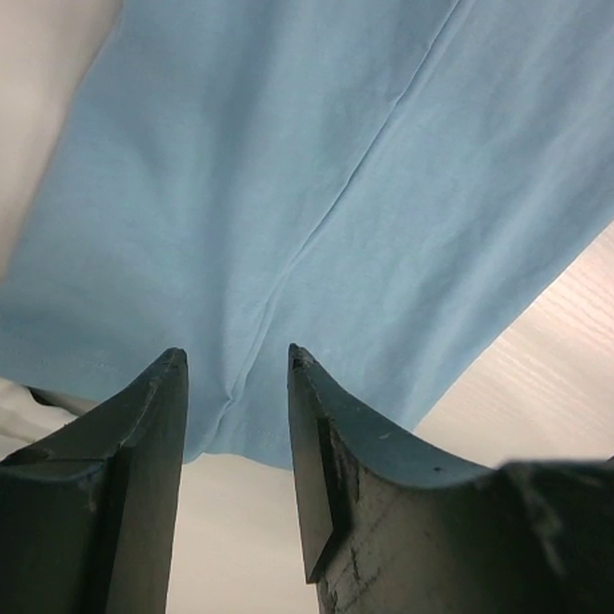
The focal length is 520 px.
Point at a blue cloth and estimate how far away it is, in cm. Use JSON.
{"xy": [349, 166], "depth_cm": 21.3}
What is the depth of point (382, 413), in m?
0.278
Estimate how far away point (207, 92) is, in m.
0.193
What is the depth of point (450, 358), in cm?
26.8
